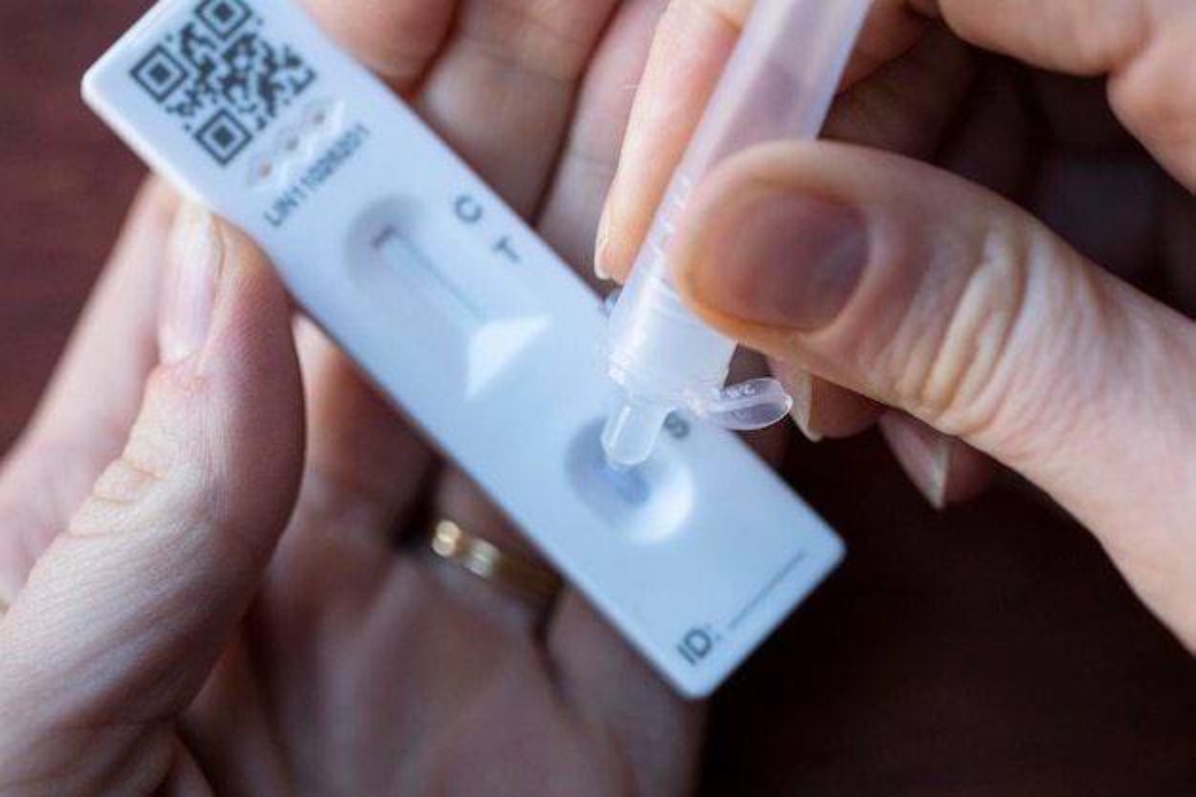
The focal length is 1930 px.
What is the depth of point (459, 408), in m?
0.22
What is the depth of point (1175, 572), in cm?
18.2
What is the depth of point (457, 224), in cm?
22.5
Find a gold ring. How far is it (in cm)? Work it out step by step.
Pixel: (493, 562)
Opposite edges: (432, 532), (555, 593)
Size in the image = sqrt((555 - 432)^2 + (593 - 532)^2) = 137 px
True size ≈ 1.7 cm
Distance from the camera = focal length * true size / size in the image = 1930 * 1.7 / 137 = 23.9 cm
